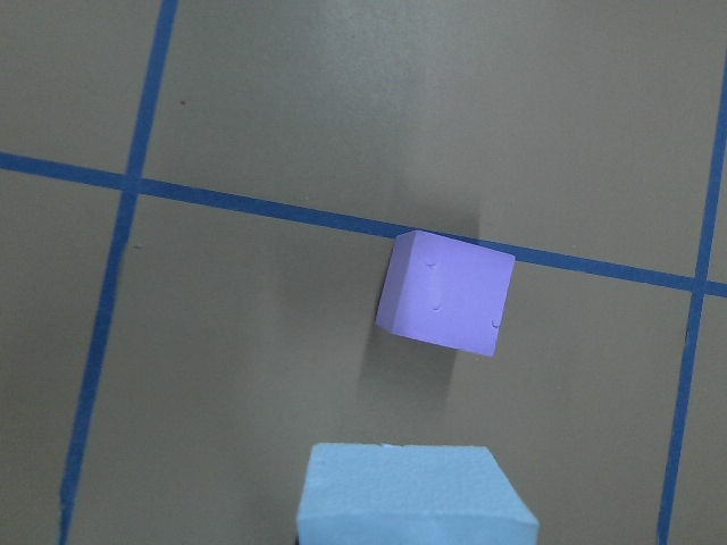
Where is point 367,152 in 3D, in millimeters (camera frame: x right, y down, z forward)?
(3, -79, 352)

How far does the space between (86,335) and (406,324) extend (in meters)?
0.198

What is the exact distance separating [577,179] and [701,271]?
0.391ft

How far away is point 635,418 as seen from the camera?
0.379m

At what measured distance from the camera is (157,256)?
331 mm

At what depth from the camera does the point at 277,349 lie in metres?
0.342

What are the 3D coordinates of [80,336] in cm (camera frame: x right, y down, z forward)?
(-17.5, 4.1, 32.4)

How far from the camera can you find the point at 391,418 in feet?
1.155

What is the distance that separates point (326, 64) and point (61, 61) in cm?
16.5

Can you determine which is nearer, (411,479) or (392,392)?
(411,479)

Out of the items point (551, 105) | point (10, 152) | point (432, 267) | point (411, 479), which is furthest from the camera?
point (551, 105)

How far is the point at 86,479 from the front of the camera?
12.71 inches

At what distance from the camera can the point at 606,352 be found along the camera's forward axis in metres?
0.376

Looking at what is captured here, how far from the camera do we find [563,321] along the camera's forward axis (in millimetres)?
372

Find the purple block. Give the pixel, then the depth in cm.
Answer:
[445,292], 29.6 cm

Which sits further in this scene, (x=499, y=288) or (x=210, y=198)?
(x=210, y=198)

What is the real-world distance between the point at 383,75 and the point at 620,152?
18.1 cm

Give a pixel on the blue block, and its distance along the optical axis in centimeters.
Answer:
(415, 497), 13.2 centimeters

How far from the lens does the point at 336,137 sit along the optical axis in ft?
1.146
